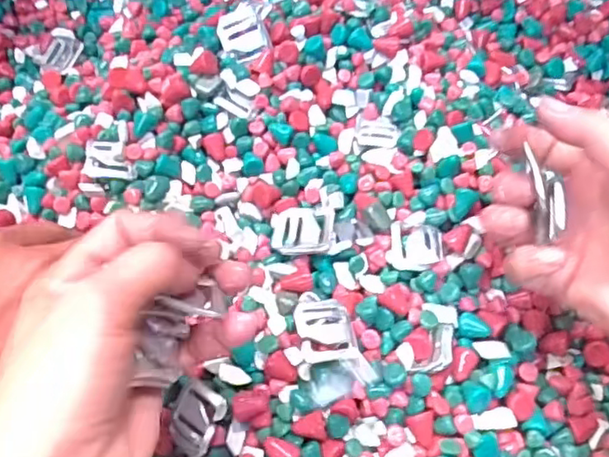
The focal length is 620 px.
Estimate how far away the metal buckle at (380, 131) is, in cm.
39.8
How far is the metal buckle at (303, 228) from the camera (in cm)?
35.4
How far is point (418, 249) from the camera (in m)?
0.34
